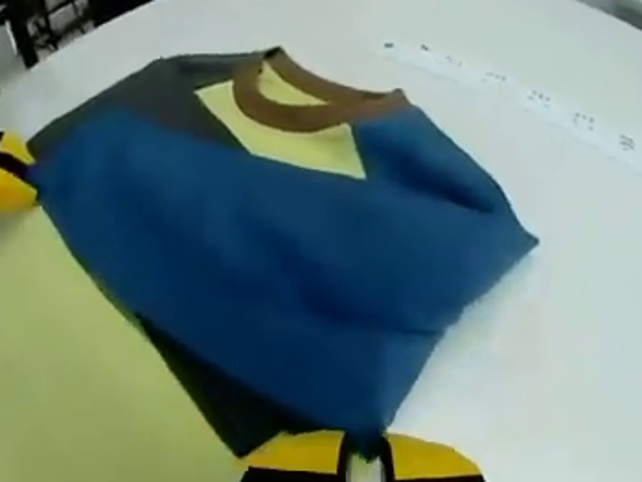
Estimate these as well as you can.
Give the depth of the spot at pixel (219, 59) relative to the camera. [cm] Approximately 30.1 centimetres.
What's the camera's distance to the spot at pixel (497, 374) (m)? 0.137 metres.
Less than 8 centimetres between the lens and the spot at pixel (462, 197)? No.
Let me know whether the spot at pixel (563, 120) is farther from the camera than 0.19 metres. Yes.
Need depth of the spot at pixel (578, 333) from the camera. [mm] The depth is 143 millimetres.
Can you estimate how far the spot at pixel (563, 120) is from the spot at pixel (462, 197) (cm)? About 15.5 centimetres.
